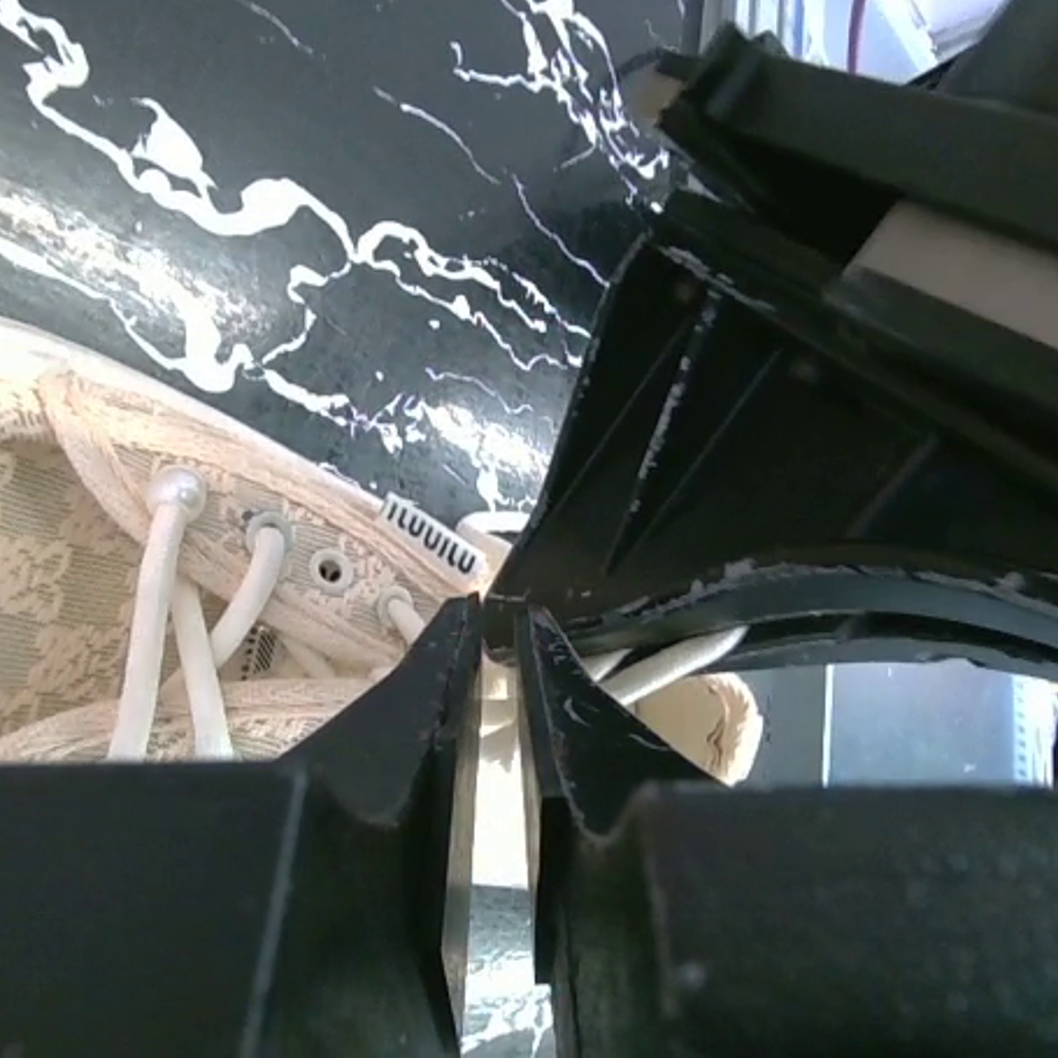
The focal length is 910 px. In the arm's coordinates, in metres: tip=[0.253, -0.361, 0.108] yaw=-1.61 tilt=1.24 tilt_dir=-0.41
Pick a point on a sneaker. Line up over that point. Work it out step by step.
Sneaker: pixel (38, 556)
Spot straight below the gripper: (503, 625)
Offset right in the image ~ -0.052 m
Offset up in the image ~ 0.010 m
Image right, in the arm's axes = (cos(yaw), sin(yaw)) = (cos(-1.61), sin(-1.61)) = (-0.039, -0.999)
Image up, in the arm's axes = (-sin(yaw), cos(yaw)) = (0.999, -0.039)
Move = offset right * image right + offset up * image up = -0.052 * (-0.039, -0.999) + 0.010 * (0.999, -0.039) = (0.012, 0.052) m
Goal = tip + move = (0.253, -0.361) + (0.012, 0.052) = (0.265, -0.309) m
Length of the move = sqrt(0.012**2 + 0.052**2) = 0.053 m
Lined up before moving (within 0.02 m)? 0.053 >= 0.02, so no
